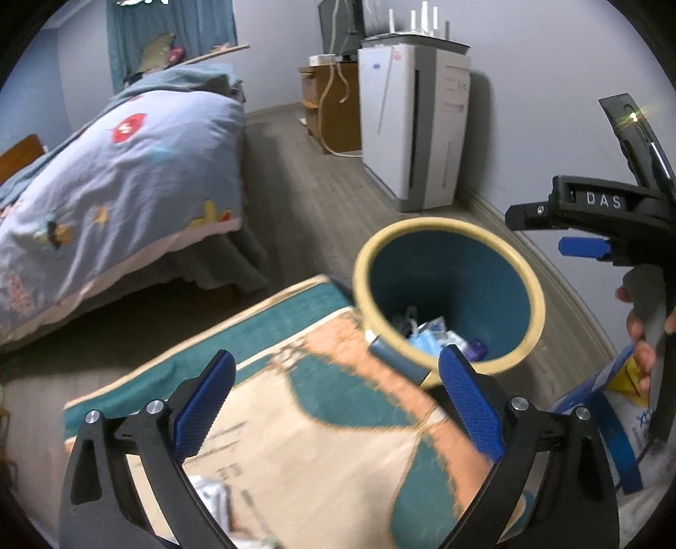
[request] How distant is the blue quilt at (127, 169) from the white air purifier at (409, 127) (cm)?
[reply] 70.1
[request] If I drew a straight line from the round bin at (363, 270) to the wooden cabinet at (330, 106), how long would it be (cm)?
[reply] 112.2
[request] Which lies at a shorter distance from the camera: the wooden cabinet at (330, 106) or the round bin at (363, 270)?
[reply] round bin
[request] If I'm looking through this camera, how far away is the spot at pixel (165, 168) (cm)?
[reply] 29.5
